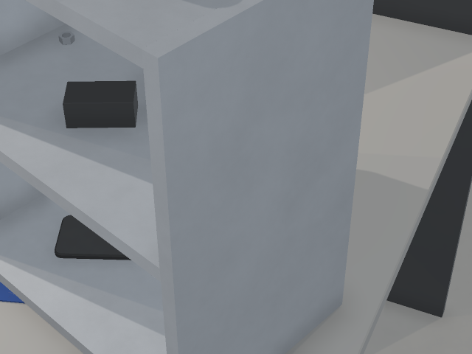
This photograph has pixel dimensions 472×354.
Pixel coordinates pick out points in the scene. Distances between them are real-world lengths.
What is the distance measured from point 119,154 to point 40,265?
26.9 cm

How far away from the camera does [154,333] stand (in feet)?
3.518

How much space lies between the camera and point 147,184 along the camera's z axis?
91.8 cm

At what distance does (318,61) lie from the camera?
2.740 ft

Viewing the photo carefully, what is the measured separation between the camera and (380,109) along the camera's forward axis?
56.12 inches

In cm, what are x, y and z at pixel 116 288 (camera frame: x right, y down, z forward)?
(-14.3, 13.4, 112.5)

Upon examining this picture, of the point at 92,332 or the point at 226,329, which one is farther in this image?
the point at 92,332

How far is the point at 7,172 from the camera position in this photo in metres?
1.186

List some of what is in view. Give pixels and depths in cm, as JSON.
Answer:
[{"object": "box", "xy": [100, 104], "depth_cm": 96.6}]

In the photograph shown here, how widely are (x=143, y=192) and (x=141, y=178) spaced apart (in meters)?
0.022

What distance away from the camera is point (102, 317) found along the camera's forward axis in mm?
1091

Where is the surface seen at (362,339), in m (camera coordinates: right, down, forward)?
(0.147, 0.188, 1.089)

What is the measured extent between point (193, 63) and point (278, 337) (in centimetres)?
43.1

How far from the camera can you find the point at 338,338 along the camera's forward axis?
3.577 feet

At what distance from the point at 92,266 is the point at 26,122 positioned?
0.770 feet

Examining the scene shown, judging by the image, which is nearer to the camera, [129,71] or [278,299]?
[278,299]

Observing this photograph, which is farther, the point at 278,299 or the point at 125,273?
the point at 125,273

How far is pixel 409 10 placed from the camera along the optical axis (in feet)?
5.257
